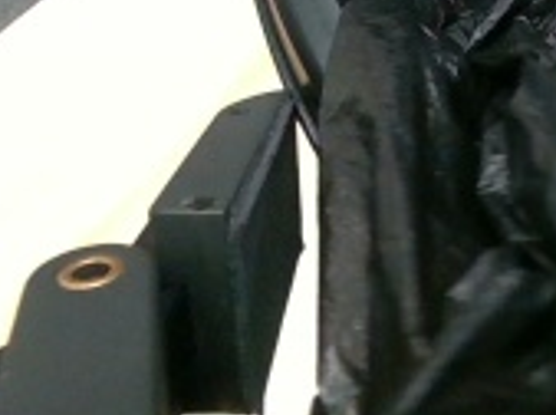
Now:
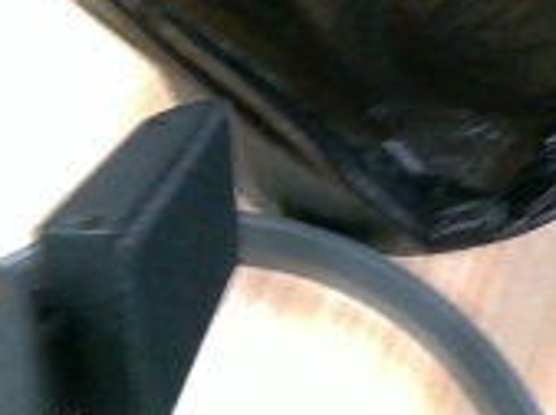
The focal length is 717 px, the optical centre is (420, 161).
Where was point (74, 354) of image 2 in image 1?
on the gripper
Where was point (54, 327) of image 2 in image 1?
on the gripper
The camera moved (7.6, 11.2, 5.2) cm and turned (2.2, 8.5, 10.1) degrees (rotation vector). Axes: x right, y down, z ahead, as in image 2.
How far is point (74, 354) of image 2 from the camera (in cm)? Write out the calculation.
In image 1: it moves with the camera, so can't triangulate
Depth ≈ 7.5 cm
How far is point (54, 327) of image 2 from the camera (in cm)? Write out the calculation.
In image 1: it moves with the camera, so can't triangulate
Depth ≈ 7.3 cm
